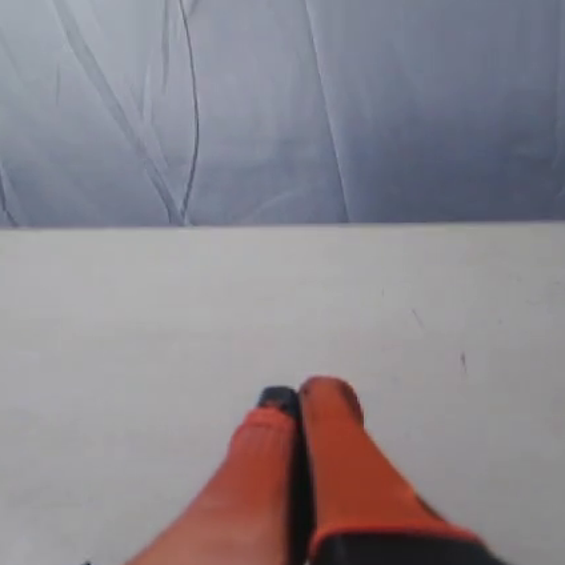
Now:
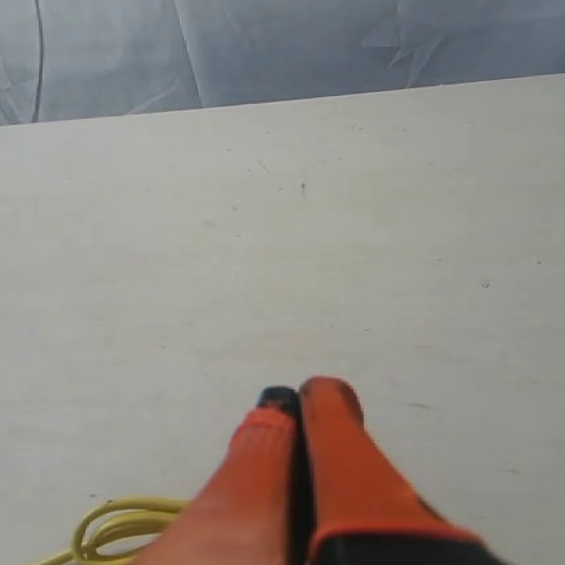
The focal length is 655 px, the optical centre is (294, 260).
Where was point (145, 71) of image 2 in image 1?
[292, 164]
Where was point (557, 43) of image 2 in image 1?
out of view
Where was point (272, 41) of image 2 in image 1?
[420, 146]
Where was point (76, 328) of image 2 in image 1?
hidden
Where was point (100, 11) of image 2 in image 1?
[255, 111]
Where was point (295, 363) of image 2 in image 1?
out of view
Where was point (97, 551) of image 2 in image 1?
out of view
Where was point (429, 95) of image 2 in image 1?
out of view
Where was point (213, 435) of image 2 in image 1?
out of view
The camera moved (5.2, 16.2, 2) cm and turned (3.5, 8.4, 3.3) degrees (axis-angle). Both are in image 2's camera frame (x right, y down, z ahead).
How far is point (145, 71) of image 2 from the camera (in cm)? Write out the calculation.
Match in image 1: (292, 164)
Lens distortion: small
With the camera's turn undone = (292, 164) rotated by (-3.5, -8.4, -3.3) degrees = (191, 207)
Parallax in y = 207 - 71 = 136 px
Pixels from centre = 207 - 260 = -53 px
Depth = (focal length * move down - pixels from centre * move ahead) / parallax = (655 * 16.2 - (-53) * 2) / 136 = (10611 - (-106)) / 136 = 10717 / 136 = 78.8 cm
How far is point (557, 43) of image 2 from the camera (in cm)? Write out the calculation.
Match in image 1: out of view, so can't triangulate
Depth by eye ≈ 72.5 cm
